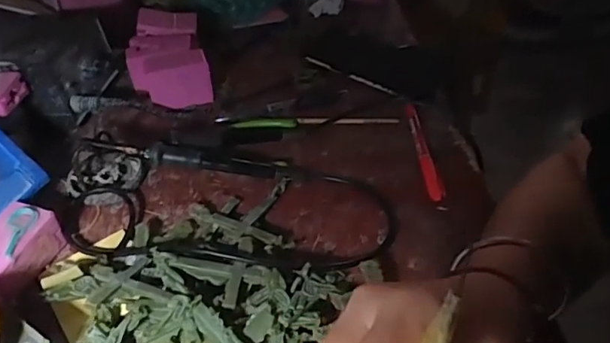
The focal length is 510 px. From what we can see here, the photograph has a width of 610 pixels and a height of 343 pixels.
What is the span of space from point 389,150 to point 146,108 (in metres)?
0.256

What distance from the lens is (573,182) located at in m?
0.372

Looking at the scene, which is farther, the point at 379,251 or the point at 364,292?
the point at 379,251

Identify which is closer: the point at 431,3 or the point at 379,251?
the point at 379,251

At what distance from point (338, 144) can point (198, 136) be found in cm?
14.1

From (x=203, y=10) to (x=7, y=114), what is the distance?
12.37 inches

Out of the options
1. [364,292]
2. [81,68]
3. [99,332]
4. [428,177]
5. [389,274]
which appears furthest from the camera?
[81,68]

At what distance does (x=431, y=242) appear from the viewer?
41.3cm

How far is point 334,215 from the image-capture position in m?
0.439

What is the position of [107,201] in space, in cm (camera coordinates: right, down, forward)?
(-17.9, 2.7, 44.4)

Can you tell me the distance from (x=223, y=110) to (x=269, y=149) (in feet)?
0.283

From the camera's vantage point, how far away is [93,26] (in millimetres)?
544

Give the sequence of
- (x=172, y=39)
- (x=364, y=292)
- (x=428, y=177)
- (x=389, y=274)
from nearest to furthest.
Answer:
(x=364, y=292) < (x=389, y=274) < (x=428, y=177) < (x=172, y=39)

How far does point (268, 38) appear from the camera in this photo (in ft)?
2.162

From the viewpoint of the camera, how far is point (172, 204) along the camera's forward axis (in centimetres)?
44.8

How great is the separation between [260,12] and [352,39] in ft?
0.436

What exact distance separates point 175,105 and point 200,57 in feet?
0.225

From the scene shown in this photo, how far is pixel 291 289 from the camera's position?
14.23 inches

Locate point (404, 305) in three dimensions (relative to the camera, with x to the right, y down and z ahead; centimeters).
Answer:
(3.9, 5.4, 21.3)

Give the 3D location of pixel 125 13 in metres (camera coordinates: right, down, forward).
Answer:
(-0.251, -0.221, 0.676)

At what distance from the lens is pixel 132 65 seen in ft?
1.780

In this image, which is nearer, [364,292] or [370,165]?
[364,292]

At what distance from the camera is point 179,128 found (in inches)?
20.82
